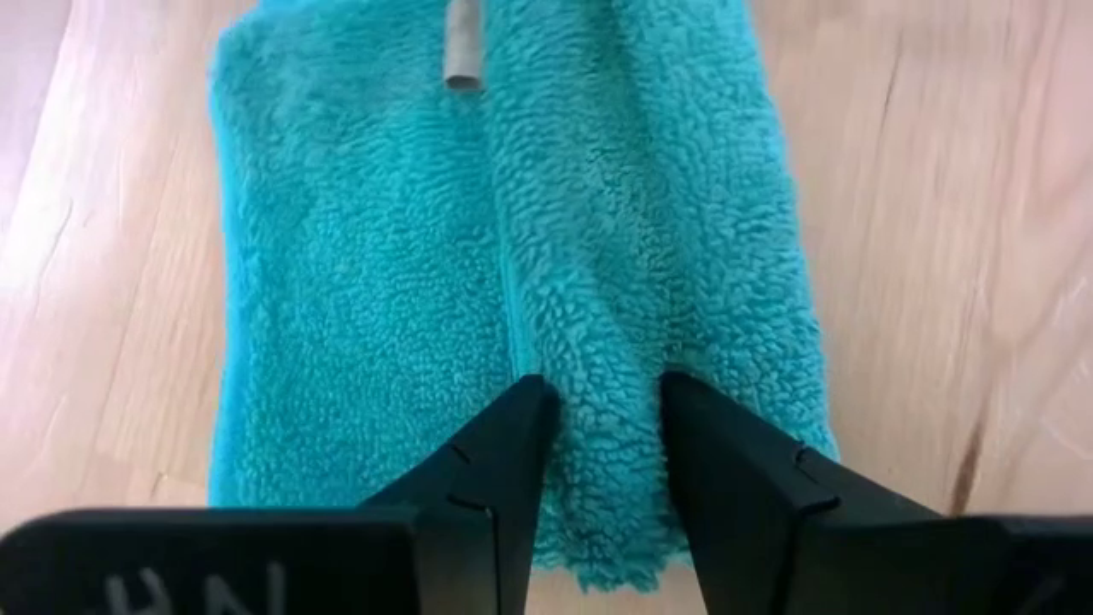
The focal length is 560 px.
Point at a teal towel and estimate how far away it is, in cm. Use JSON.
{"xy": [602, 363], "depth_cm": 9.7}
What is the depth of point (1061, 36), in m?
0.10
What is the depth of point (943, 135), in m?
0.10
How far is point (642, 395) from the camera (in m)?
0.10
